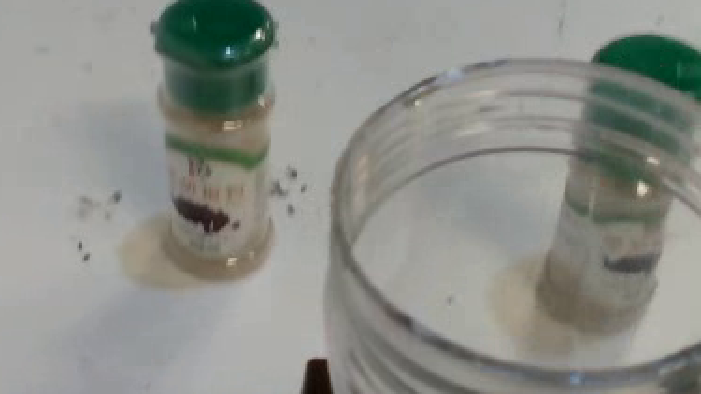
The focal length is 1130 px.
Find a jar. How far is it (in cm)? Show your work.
Pixel: (215, 34)
Opposite edges: (167, 134), (268, 134)
Span in the image = 268 - 167 = 101 px
Physical span: about 3.3 cm
Distance from the camera = focal length * physical span / span in the image = 1130 * 3.3 / 101 = 36.9 cm
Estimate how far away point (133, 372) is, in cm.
38.1
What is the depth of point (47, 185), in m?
0.443
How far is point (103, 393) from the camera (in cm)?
37.6
